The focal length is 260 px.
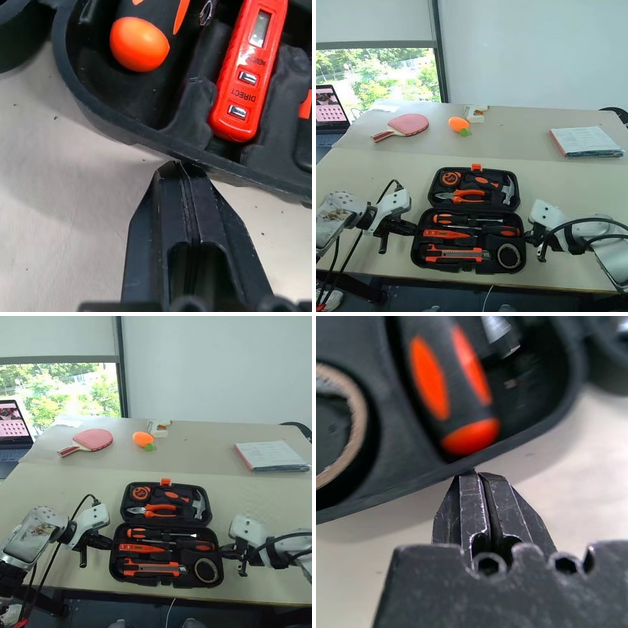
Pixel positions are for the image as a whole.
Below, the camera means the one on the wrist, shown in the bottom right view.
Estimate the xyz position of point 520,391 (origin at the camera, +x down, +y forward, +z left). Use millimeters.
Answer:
(-39, 124, -24)

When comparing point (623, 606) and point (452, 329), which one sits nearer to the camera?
point (623, 606)

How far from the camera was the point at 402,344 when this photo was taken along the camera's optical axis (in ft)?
0.367

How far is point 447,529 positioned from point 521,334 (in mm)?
95

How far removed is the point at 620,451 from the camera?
132mm

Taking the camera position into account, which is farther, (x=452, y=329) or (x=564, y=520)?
(x=564, y=520)

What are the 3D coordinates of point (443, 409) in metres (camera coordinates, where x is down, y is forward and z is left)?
(-0.025, 0.103, 0.012)

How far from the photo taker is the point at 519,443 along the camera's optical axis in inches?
4.05

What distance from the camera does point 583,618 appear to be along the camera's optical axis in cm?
4.2

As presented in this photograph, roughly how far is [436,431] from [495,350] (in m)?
0.047

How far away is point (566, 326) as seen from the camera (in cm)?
10.3

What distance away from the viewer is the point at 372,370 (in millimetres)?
114

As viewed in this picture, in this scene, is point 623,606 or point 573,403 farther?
point 573,403

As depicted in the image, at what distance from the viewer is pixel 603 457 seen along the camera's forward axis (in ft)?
0.431

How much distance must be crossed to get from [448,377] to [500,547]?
2.74 inches

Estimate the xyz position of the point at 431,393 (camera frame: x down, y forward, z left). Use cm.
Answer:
(-3.2, 10.4, 1.6)

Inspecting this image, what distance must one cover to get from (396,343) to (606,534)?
0.133 meters

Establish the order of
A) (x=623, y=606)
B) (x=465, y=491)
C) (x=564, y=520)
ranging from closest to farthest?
(x=623, y=606), (x=465, y=491), (x=564, y=520)

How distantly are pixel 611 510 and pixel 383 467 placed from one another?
110mm

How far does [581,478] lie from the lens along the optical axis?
13.0 centimetres

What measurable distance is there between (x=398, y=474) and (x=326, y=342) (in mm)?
71

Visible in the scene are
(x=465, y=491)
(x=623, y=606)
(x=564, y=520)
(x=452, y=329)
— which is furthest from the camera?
(x=564, y=520)

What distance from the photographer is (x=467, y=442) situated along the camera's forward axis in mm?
104
